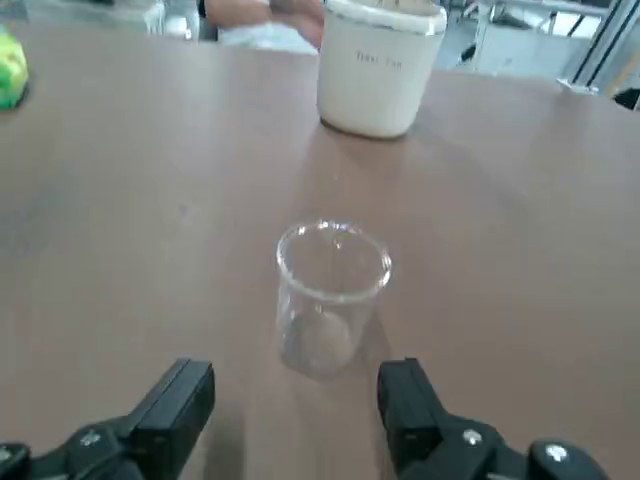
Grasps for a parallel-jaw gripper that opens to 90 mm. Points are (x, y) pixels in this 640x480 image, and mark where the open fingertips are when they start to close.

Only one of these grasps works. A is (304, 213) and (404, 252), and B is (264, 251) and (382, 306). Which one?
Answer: B

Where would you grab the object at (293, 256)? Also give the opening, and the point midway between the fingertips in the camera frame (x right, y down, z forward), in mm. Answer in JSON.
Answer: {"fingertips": [[267, 251], [385, 299]], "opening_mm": 90, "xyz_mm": [1, 21, 271]}

